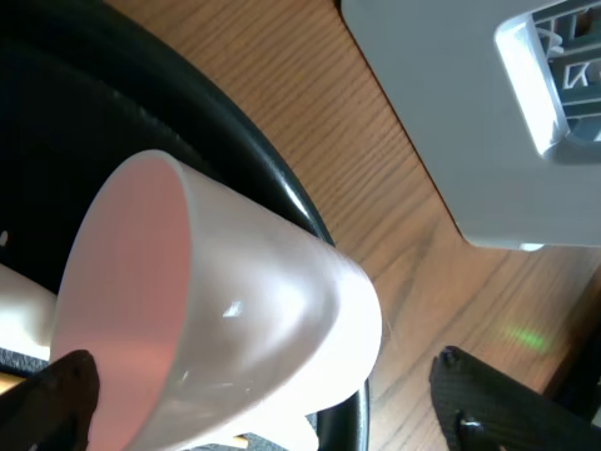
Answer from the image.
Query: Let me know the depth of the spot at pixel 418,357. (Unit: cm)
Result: Approximately 23.8 cm
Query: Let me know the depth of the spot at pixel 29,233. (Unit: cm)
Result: Approximately 12.3 cm
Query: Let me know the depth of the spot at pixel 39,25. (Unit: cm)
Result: Approximately 11.2 cm
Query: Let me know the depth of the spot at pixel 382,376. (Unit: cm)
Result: Approximately 22.5 cm
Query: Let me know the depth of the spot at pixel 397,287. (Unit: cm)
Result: Approximately 22.2 cm
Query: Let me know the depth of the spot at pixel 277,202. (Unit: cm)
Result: Approximately 15.7 cm
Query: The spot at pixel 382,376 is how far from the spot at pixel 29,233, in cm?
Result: Approximately 18.4 cm
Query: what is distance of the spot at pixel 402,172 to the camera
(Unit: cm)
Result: Approximately 21.4 cm
